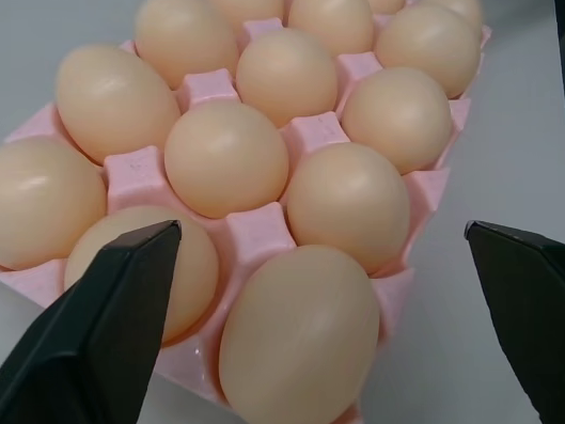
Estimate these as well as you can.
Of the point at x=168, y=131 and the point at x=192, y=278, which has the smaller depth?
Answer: The point at x=192, y=278.
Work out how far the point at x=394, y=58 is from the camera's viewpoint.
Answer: 17.0 centimetres.
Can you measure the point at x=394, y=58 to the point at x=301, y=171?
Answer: 7.3 centimetres.
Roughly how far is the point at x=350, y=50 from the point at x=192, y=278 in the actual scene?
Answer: 12.5 centimetres.
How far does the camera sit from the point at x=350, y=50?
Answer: 18.2 centimetres.
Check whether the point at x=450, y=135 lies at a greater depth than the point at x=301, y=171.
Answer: Yes.
